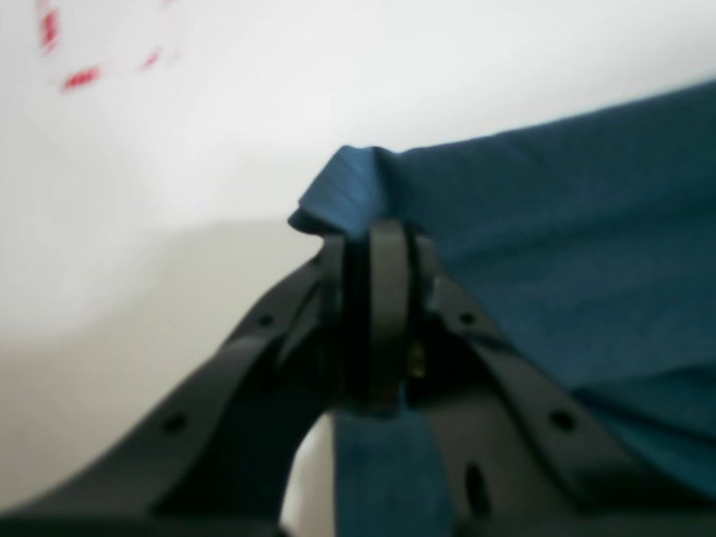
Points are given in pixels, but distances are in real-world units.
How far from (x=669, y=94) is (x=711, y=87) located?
0.013 meters

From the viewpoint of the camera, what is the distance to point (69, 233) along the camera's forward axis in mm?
244

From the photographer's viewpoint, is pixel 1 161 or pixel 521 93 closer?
pixel 521 93

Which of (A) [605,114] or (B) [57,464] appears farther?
(B) [57,464]

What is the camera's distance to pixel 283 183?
0.209 meters

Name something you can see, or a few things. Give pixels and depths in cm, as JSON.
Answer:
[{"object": "T-shirt", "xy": [657, 246], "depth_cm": 14.8}]

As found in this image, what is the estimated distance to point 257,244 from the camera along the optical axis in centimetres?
20.9

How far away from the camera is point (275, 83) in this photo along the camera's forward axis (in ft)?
0.710

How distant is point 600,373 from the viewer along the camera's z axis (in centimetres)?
14.7

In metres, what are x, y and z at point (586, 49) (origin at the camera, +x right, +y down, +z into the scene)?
(0.091, -0.087, 0.172)

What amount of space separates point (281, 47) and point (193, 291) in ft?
0.413

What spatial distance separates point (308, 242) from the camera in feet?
0.662

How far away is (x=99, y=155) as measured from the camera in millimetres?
242

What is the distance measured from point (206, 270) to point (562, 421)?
0.603ft

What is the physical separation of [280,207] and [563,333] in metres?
0.132

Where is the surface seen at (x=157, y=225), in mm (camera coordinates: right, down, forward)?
(-100, -21, 225)

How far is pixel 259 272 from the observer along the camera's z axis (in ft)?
0.678

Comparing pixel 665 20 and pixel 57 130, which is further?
pixel 57 130
